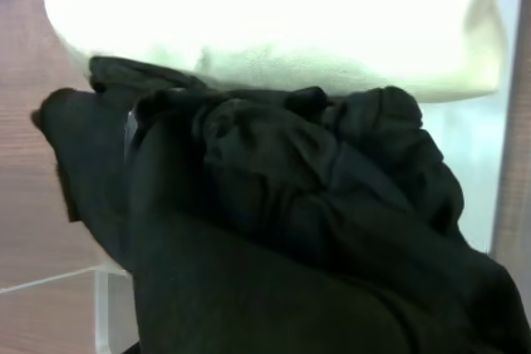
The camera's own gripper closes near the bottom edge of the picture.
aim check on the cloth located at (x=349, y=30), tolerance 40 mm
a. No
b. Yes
a. No
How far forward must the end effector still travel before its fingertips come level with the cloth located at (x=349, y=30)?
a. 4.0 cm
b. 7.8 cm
b. 7.8 cm
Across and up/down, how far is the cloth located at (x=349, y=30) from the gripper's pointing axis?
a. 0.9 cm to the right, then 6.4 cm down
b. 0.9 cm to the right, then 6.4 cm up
b. 0.9 cm to the right, then 6.4 cm up
